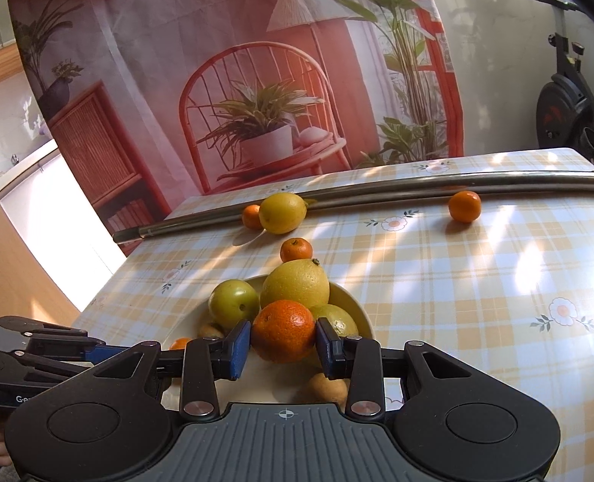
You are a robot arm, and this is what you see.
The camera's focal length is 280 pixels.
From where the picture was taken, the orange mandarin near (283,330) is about 12.4 centimetres away.
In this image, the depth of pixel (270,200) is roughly 36.4 centimetres.
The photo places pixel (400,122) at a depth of 79.3 centimetres.
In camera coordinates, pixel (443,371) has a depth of 7.3 centimetres.
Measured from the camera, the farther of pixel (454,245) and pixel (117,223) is pixel (117,223).
